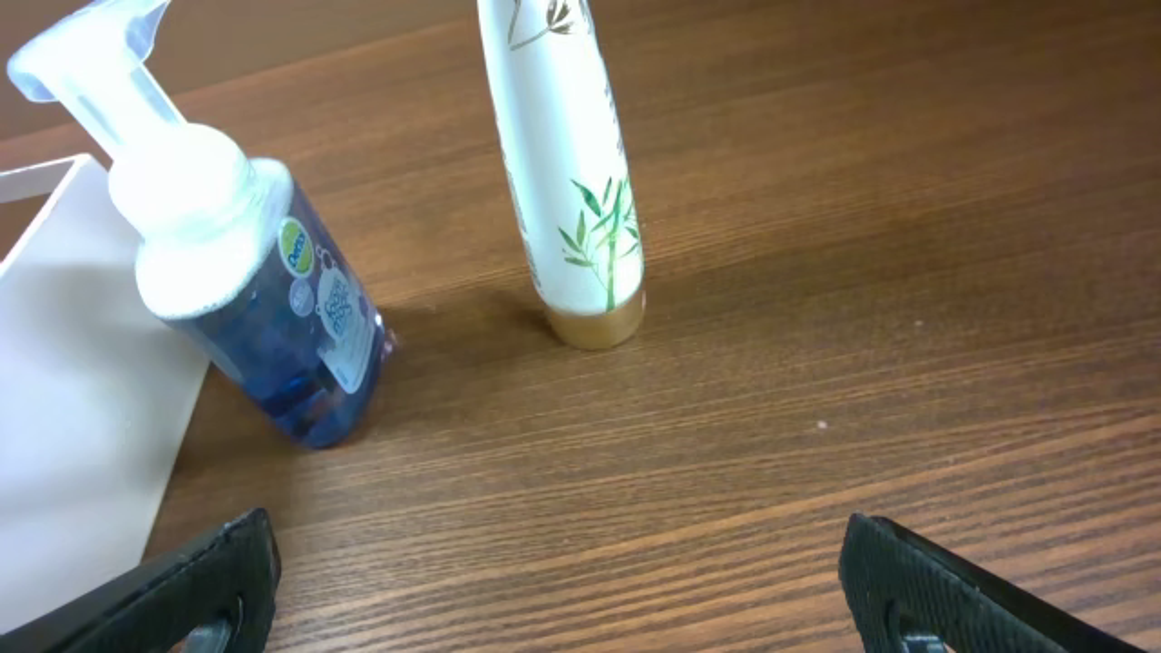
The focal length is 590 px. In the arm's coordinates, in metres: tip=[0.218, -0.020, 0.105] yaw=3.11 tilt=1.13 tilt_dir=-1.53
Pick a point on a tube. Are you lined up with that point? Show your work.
Tube: pixel (572, 200)
Going straight down, the gripper lands: below the image
Offset right in the image ≈ -0.007 m
Offset up in the image ≈ 0.131 m
Image right, in the arm's axes = (cos(yaw), sin(yaw)) = (cos(3.11), sin(3.11)) = (-1.000, 0.032)
Image up, in the arm's axes = (-sin(yaw), cos(yaw)) = (-0.032, -1.000)
Move = offset right * image right + offset up * image up = -0.007 * (-1.000, 0.032) + 0.131 * (-0.032, -1.000) = (0.003, -0.131) m
Target = tip + move = (0.218, -0.020) + (0.003, -0.131) = (0.221, -0.151) m
Length of the move = sqrt(0.003^2 + (-0.131)^2) = 0.131 m
Lined up (within 0.02 m)? 0.131 >= 0.02, so no
